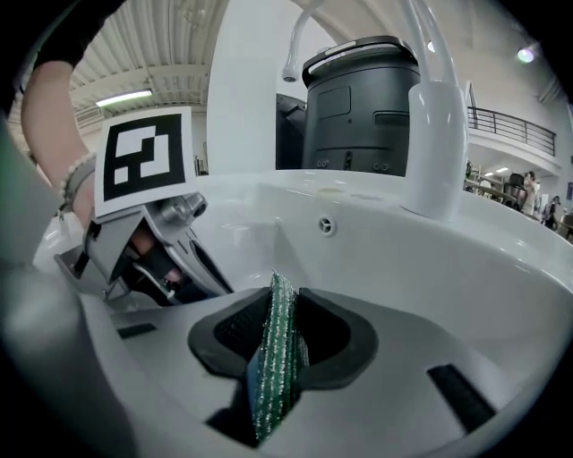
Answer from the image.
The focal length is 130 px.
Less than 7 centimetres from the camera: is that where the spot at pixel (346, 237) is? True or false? false
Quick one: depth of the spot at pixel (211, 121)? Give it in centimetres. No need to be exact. Approximately 46 centimetres.
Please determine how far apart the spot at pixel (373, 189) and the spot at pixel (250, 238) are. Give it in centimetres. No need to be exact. 21 centimetres
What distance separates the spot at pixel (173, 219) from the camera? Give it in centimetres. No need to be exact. 8 centimetres or so.
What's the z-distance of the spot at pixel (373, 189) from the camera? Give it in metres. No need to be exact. The spot at pixel (373, 189) sits about 0.17 metres away.
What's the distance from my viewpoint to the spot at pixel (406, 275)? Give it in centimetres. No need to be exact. Depth: 8 centimetres.
